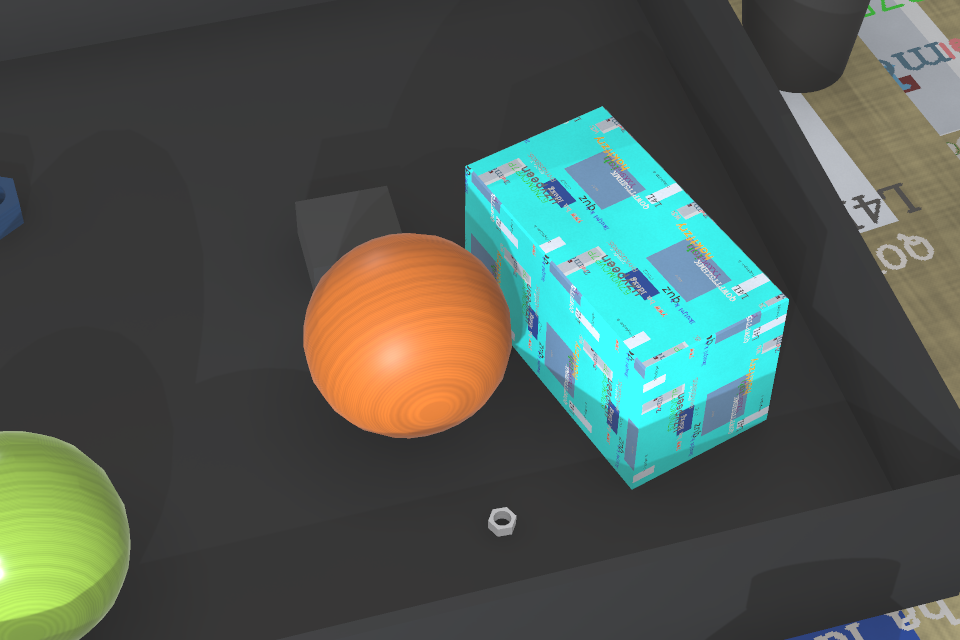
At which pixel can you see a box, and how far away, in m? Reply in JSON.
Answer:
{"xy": [625, 294], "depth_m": 0.762}

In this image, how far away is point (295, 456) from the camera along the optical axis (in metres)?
0.804

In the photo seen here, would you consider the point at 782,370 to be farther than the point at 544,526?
Yes

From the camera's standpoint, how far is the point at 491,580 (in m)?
0.767

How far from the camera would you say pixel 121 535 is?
2.354 feet

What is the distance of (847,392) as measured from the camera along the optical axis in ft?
2.697

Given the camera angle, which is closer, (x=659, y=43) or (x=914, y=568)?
(x=914, y=568)

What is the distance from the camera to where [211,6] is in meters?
0.965

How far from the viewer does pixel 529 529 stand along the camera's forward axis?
0.782 meters

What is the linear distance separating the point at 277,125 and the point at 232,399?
0.160 metres

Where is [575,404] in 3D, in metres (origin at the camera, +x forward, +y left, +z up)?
(0.809, -0.038, -0.034)

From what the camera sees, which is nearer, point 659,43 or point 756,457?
point 756,457

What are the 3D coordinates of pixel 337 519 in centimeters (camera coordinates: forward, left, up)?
(78.5, 5.5, -7.7)

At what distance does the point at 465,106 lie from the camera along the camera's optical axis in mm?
937

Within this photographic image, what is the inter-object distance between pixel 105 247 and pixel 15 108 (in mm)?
101

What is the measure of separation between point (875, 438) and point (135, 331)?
12.05 inches

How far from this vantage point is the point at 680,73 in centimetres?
94.5

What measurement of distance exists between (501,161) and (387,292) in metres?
0.086
